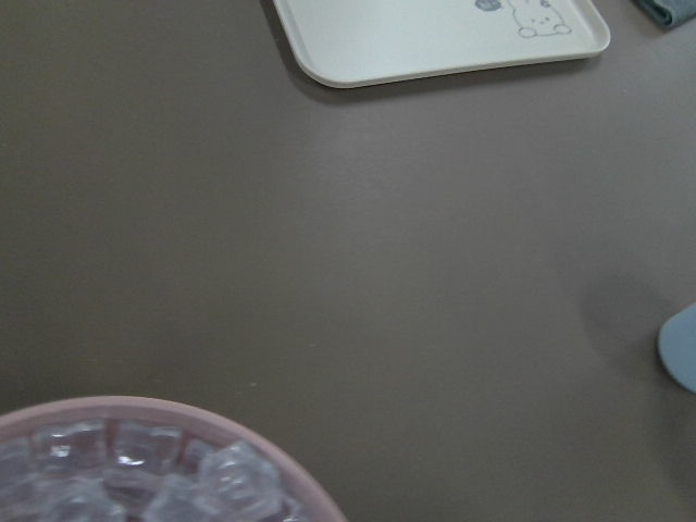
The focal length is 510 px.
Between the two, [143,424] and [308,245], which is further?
[308,245]

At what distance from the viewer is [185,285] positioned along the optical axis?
0.307 m

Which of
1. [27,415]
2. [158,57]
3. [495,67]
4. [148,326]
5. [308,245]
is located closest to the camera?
[27,415]

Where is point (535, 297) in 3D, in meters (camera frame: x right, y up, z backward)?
(0.131, -0.024, -0.355)

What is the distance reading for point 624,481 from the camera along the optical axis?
1.032 ft

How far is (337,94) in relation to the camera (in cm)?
39.0

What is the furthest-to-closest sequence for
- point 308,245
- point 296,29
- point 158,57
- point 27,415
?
point 296,29
point 158,57
point 308,245
point 27,415

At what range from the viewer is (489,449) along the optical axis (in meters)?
0.306

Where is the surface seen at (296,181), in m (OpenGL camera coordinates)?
(-0.036, 0.058, -0.352)

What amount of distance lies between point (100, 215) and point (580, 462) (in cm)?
33.5

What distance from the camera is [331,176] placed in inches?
14.13

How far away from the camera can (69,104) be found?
33.9 centimetres

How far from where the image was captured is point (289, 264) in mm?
327

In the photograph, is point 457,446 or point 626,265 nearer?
point 457,446

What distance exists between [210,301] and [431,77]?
10.16 inches

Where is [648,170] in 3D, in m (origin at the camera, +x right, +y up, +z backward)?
(0.254, 0.079, -0.427)

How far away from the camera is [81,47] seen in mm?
359

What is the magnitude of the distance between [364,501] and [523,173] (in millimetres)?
267

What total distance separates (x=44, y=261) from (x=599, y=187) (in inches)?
15.81

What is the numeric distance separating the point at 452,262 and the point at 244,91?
0.196m

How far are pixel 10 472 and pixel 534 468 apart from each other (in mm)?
271

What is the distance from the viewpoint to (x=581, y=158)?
41.6 cm

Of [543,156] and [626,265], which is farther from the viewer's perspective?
[543,156]
